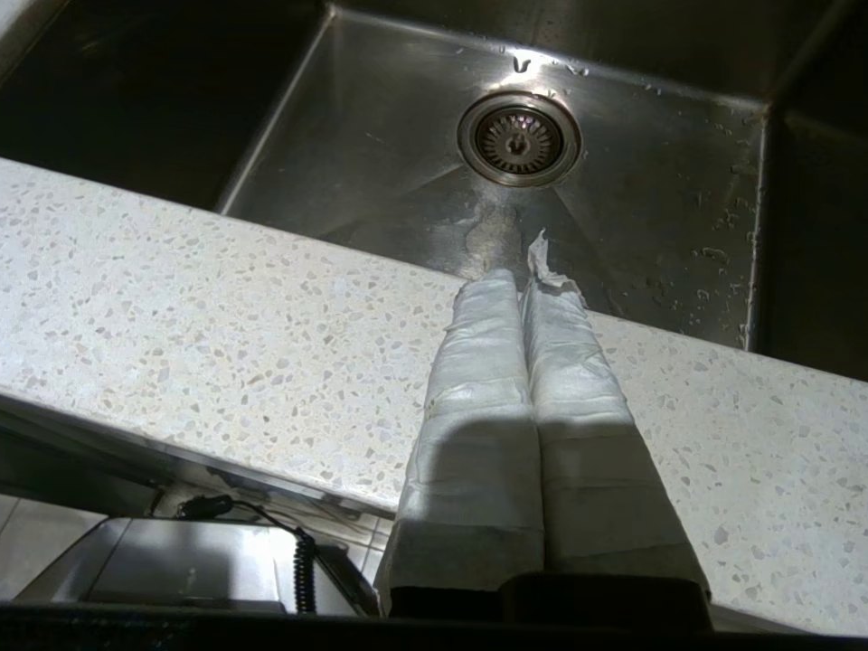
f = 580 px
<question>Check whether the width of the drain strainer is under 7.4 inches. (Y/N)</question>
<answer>Y.</answer>
